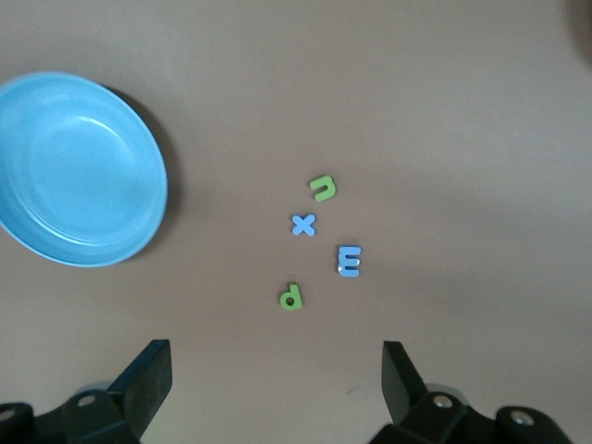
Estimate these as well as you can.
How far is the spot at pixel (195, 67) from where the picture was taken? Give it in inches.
approx. 14.0 in

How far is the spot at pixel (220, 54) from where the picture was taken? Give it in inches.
approx. 13.9 in

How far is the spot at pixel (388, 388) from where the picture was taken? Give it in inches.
approx. 5.6 in

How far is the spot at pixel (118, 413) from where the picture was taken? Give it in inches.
approx. 3.8 in

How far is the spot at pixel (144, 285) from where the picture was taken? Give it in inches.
approx. 16.8 in

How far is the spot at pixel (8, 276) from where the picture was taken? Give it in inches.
approx. 16.8 in

